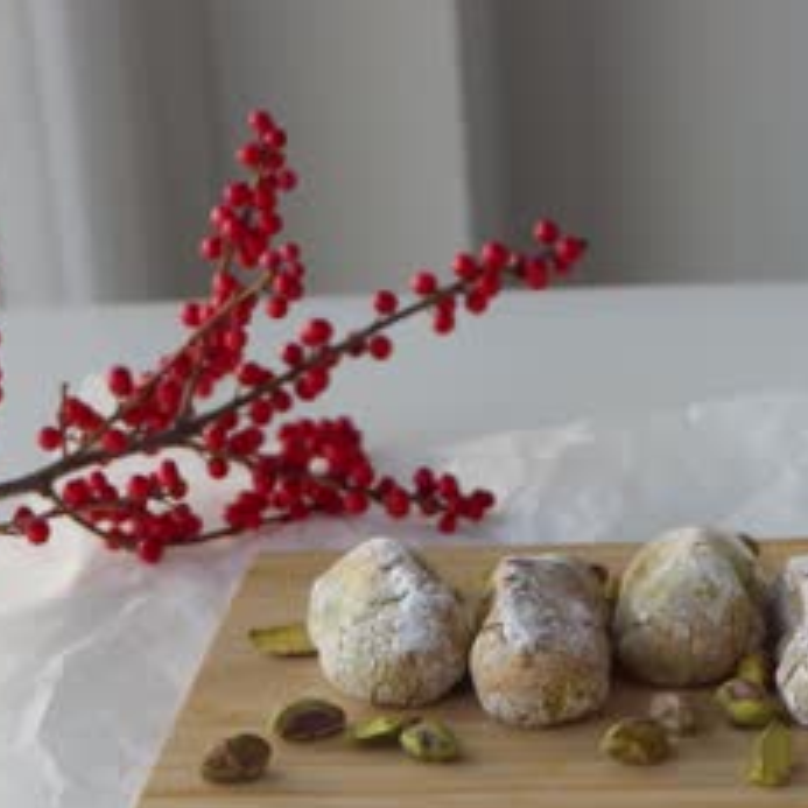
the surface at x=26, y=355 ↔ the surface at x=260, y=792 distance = 17.5 in.
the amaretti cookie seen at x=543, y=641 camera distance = 32.8 in.
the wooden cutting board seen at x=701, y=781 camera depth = 31.7 in.
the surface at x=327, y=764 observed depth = 32.4 in.
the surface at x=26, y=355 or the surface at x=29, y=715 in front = The surface at x=29, y=715.
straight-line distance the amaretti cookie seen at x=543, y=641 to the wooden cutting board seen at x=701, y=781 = 2.3 in.
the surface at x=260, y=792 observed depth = 31.9 in.
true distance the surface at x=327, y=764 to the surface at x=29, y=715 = 4.2 in.
